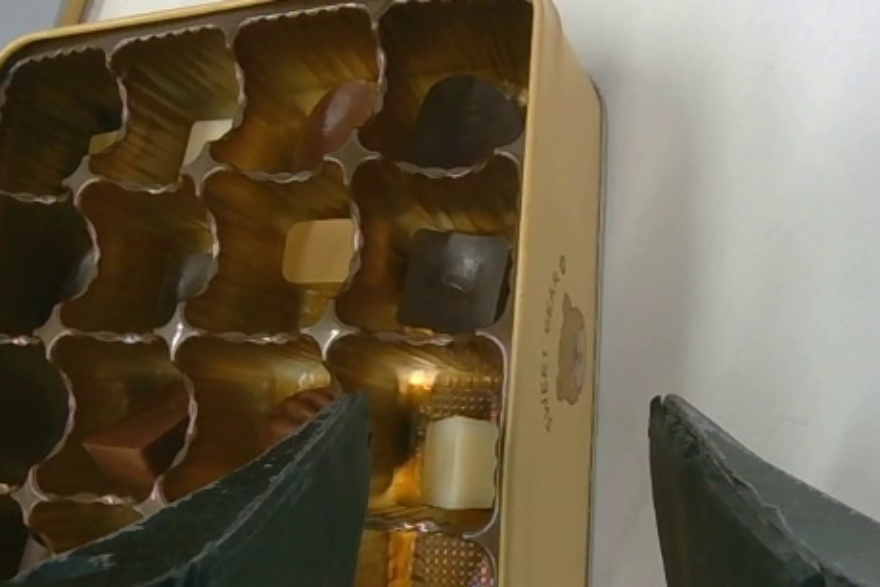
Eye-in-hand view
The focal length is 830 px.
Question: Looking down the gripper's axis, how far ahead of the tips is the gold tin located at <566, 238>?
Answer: 6.1 cm or so.

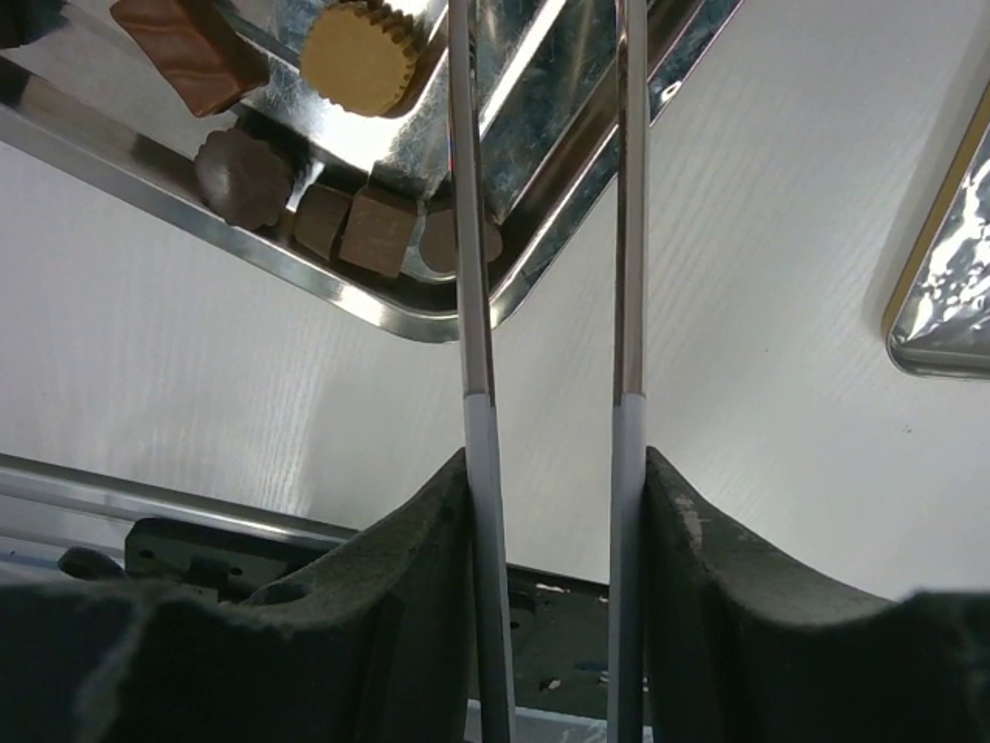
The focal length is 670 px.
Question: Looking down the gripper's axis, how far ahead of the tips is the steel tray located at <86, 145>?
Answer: 10.5 cm or so.

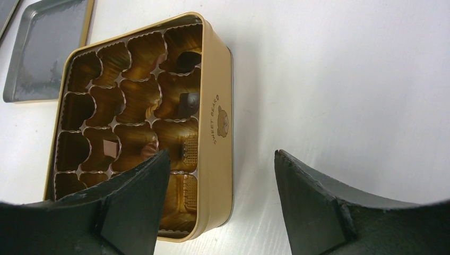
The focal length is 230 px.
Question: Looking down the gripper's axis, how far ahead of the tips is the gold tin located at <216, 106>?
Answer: 6.2 cm or so.

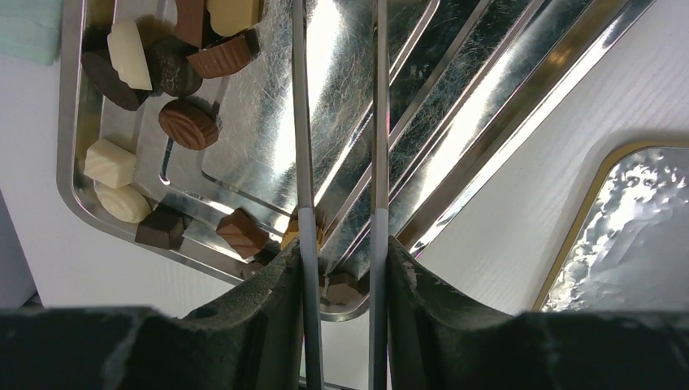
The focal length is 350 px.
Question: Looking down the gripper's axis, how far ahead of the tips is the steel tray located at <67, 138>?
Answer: 9.8 cm or so.

